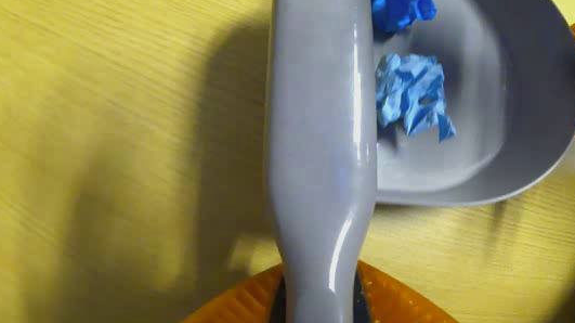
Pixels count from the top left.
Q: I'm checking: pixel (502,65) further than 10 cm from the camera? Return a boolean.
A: true
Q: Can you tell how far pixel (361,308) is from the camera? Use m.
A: It's roughly 0.101 m from the lens.
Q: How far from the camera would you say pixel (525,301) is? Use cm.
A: Around 19.5 cm.
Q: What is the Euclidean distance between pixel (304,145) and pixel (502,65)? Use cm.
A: That's roughly 18.2 cm.
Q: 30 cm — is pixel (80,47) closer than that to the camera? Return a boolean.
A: true
